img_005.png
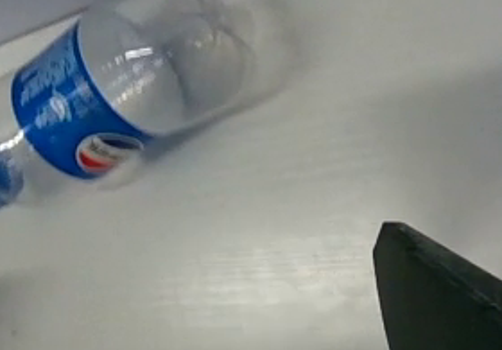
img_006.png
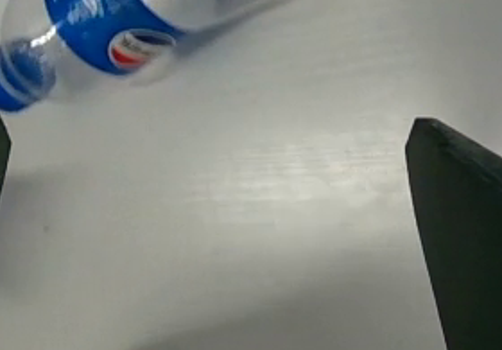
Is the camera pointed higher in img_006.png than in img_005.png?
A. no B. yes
A
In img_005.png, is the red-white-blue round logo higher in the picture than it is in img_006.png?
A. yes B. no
B
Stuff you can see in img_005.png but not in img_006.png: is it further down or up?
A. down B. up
B
